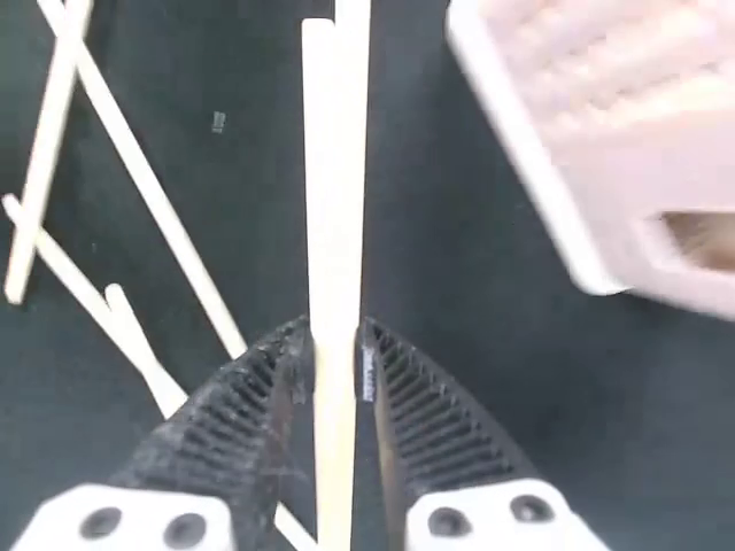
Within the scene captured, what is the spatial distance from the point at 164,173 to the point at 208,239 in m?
0.03

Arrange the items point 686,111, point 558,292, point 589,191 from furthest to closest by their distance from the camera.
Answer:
point 558,292
point 589,191
point 686,111

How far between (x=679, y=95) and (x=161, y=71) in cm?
16.2

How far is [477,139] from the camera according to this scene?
0.21 metres

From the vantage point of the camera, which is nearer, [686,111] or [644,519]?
[686,111]

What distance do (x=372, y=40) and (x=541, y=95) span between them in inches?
2.66

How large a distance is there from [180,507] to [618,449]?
0.748ft

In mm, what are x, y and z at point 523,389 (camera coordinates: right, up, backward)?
(72, -54, -230)

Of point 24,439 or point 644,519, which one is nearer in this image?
point 24,439

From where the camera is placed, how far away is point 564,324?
9.02 inches

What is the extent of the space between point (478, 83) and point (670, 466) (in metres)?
0.20

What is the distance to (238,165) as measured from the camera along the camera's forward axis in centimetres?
19.6

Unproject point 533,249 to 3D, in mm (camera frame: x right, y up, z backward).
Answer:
(73, 8, -221)

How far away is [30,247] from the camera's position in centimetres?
19.0

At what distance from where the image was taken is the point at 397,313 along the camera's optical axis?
0.22m

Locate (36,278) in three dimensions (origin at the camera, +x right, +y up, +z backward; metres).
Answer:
(-0.118, -0.004, -0.191)

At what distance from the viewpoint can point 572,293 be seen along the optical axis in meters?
0.23

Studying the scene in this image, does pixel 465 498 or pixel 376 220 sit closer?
pixel 465 498

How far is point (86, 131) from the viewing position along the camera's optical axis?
0.19m

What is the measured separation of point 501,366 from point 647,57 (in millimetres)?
143

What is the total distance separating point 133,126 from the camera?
18.9 cm

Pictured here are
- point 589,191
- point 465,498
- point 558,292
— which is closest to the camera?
point 465,498

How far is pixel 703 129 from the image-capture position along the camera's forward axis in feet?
0.38
